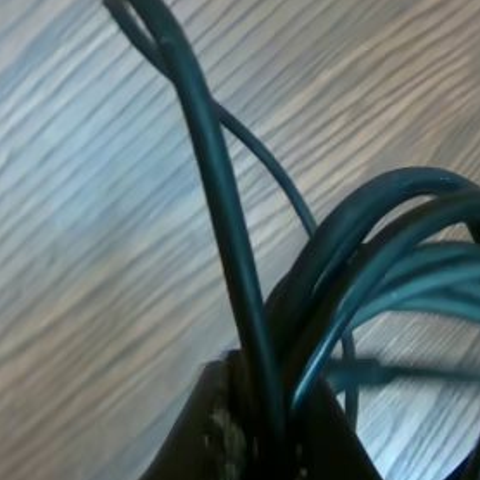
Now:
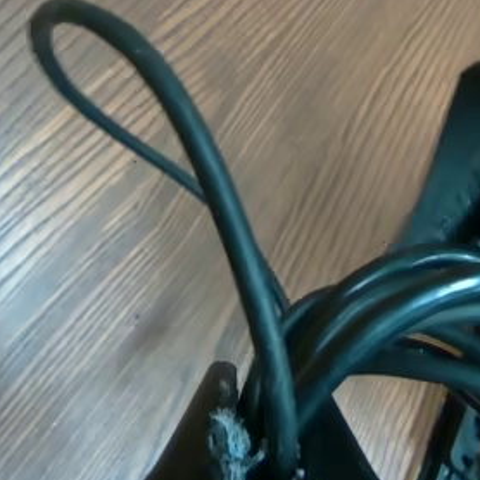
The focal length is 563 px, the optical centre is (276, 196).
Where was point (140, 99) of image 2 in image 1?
[394, 83]
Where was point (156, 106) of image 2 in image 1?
[411, 93]
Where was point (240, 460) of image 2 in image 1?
on the gripper
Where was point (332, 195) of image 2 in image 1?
out of view
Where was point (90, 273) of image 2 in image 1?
hidden
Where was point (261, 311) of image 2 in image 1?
moved
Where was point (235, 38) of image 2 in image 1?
out of view
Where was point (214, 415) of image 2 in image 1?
on the gripper
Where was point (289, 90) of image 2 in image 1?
out of view
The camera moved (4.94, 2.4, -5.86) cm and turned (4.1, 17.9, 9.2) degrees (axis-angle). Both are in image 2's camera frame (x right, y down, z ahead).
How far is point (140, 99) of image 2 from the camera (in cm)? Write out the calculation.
Match in image 1: (394, 83)
Lens distortion: small
With the camera's turn undone = (394, 83) rotated by (-4.1, -17.9, -9.2) degrees = (201, 123)
Shift in x = 201 - 140 = 61 px
Pixels from centre = 201 - 276 = -75 px
Depth = (focal length * move right - pixels from centre * move ahead) / shift = (563 * 4.94 - (-75) * (-5.86)) / 61 = (2781.22 - 439.5) / 61 = 2341.72 / 61 = 38.4 cm
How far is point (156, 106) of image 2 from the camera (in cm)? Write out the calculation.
Match in image 1: (411, 93)
Lens distortion: small
With the camera's turn undone = (411, 93) rotated by (-4.1, -17.9, -9.2) degrees = (218, 130)
Shift in x = 218 - 156 = 62 px
Pixels from centre = 218 - 276 = -58 px
Depth = (focal length * move right - pixels from centre * move ahead) / shift = (563 * 4.94 - (-58) * (-5.86)) / 62 = (2781.22 - 339.88) / 62 = 2441.34 / 62 = 39.4 cm
